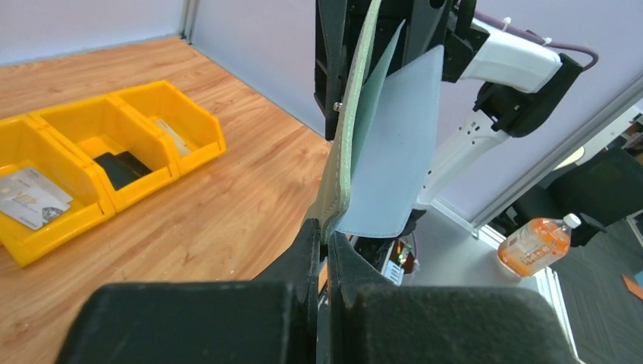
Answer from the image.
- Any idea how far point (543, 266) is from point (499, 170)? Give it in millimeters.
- Best guess: 263 mm.
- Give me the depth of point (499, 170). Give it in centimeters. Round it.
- Approximately 83 cm.
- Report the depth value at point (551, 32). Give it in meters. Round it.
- Looks like 0.65 m.
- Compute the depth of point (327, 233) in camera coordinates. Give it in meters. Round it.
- It's 0.12 m away.
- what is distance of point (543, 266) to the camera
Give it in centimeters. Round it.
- 81 cm from the camera.
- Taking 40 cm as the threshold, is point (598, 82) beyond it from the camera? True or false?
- True.
